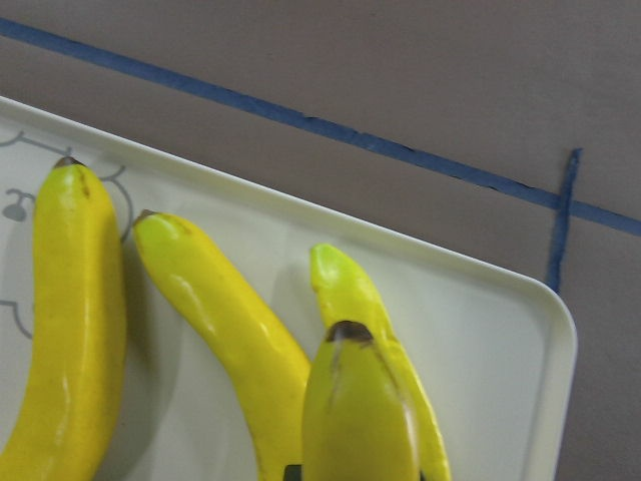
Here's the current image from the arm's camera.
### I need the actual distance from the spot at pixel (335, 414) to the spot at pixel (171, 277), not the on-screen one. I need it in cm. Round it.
13 centimetres

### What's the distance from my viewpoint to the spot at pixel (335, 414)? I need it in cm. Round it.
12 centimetres

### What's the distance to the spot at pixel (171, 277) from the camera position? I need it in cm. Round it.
22 centimetres

